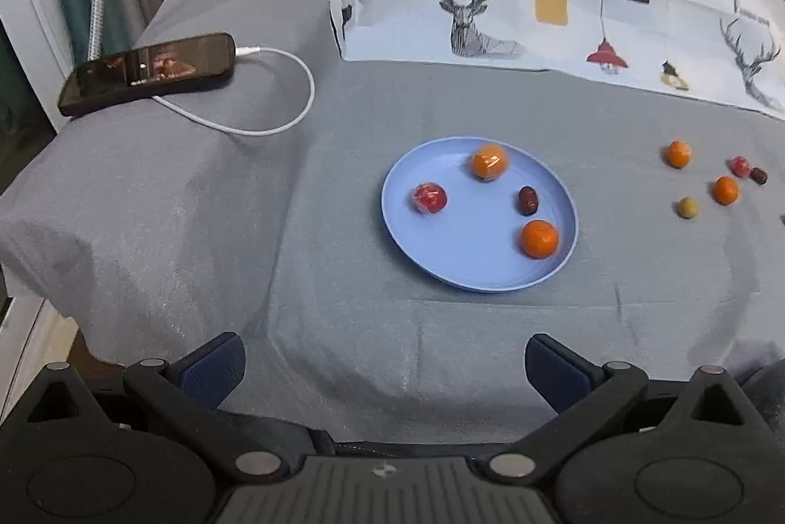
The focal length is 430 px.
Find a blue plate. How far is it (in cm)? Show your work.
Position in the image: (470, 244)
Edges: (384, 182), (574, 247)
Size in the image = √((574 - 384)² + (247 - 182)²) = 201 px
Actual size ≈ 19.7 cm
Depth = focal length × actual size / size in the image = 430 × 19.7 / 201 = 42.1 cm
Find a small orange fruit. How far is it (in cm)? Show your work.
Position in the image: (538, 239)
Edges: (535, 258), (543, 220)
Size in the image = √((543 - 535)² + (258 - 220)²) = 39 px
Actual size ≈ 3.6 cm
Depth = focal length × actual size / size in the image = 430 × 3.6 / 39 = 39.7 cm
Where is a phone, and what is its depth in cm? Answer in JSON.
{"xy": [195, 63], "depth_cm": 31.5}
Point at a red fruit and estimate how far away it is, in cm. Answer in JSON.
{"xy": [428, 197], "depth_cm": 41.5}
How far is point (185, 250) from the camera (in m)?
0.253
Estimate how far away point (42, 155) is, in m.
0.265
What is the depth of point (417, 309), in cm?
36.9
